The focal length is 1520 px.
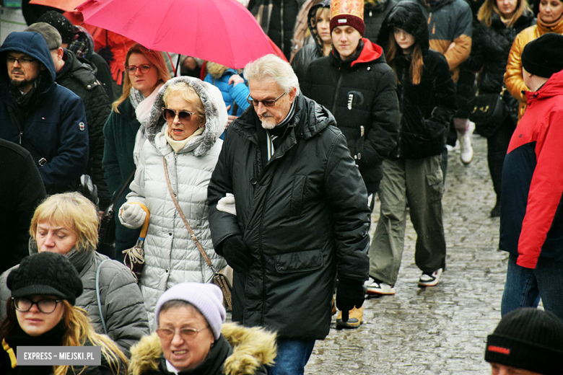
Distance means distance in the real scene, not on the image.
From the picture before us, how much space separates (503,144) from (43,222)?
441 inches

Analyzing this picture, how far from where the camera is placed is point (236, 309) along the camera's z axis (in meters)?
8.59

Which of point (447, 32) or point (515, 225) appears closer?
point (515, 225)

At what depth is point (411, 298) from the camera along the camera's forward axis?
1384 cm

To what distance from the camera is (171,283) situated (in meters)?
9.07

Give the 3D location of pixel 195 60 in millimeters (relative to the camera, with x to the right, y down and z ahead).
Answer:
(-965, -1425, 17047)

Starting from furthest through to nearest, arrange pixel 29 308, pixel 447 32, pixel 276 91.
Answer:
pixel 447 32
pixel 276 91
pixel 29 308

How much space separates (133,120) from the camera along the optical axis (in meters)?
11.0

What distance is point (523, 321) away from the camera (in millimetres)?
5918

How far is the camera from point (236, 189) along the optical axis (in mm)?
8437

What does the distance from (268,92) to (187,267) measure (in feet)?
4.76

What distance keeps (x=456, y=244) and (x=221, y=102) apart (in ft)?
27.1

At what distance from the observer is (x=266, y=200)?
8.16 meters

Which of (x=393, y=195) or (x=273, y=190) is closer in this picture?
(x=273, y=190)

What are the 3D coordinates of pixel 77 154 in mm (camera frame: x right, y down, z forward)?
(-1536, -247, 11477)

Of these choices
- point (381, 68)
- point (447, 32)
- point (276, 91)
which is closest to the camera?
point (276, 91)

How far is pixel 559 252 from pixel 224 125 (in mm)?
2194

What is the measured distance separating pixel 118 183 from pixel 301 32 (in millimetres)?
6940

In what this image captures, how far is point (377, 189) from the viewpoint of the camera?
43.1 feet

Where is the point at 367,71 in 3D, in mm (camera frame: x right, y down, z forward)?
(702, -948, 12398)

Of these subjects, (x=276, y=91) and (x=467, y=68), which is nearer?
(x=276, y=91)

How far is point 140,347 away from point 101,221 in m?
5.08

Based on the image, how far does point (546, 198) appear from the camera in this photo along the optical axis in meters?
8.67
